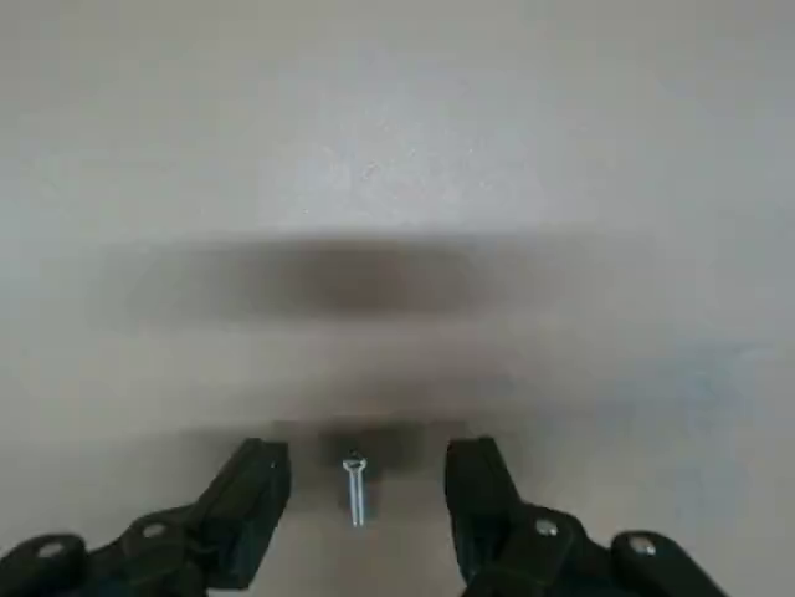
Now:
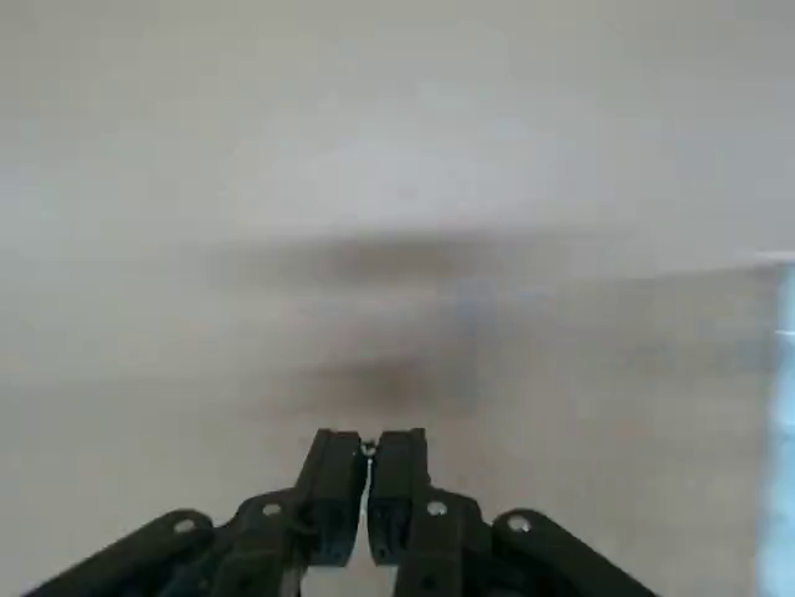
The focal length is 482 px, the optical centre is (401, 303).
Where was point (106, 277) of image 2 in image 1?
[134, 341]
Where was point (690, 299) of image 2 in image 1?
out of view
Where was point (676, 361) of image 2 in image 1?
out of view
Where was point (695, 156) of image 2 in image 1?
out of view
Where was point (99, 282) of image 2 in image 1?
[123, 349]
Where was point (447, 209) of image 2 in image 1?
[709, 224]
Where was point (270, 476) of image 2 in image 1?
out of view
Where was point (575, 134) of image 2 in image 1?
out of view
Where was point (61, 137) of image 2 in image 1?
[65, 102]
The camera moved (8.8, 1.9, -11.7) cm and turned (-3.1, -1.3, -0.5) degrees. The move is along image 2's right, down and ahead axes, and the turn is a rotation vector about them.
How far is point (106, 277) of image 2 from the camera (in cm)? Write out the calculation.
Same point in image 1: (134, 341)
Lens distortion: small
With the camera's turn undone = (134, 341) rotated by (3.1, 1.3, 0.5) degrees = (149, 312)
Shift in x = 149 - 106 = 43 px
Pixels from centre = 149 - 401 = -252 px
Depth = (focal length · move right - pixels from centre · move ahead) / shift = (482 · 8.8 - (-252) · (-11.7)) / 43 = (4241.6 - 2948.4) / 43 = 1293.2 / 43 = 30.1 cm
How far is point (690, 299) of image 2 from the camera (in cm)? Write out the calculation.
Same point in image 1: out of view, so can't triangulate
Depth ≈ 29.7 cm
